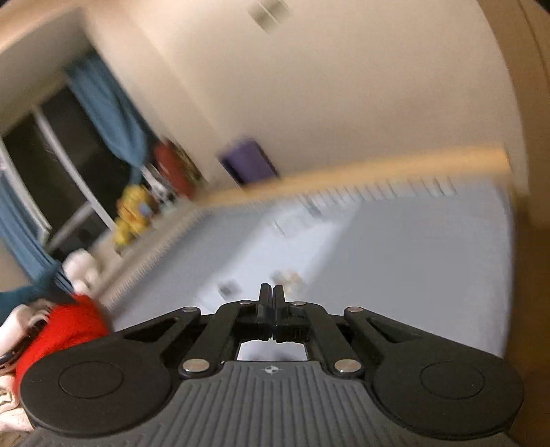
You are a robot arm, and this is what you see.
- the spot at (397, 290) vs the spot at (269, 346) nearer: the spot at (397, 290)
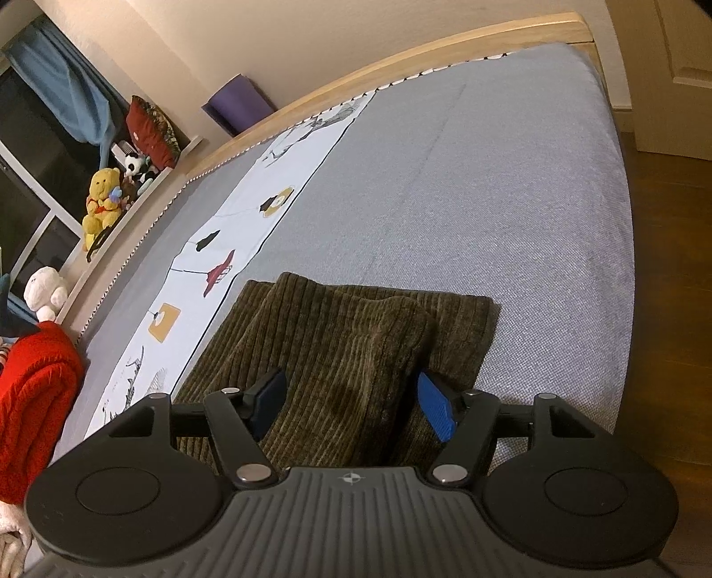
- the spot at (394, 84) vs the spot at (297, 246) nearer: the spot at (297, 246)
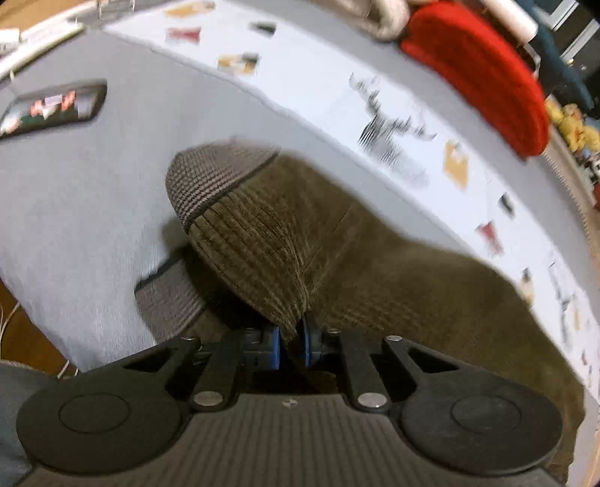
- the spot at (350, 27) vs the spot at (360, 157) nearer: the spot at (360, 157)
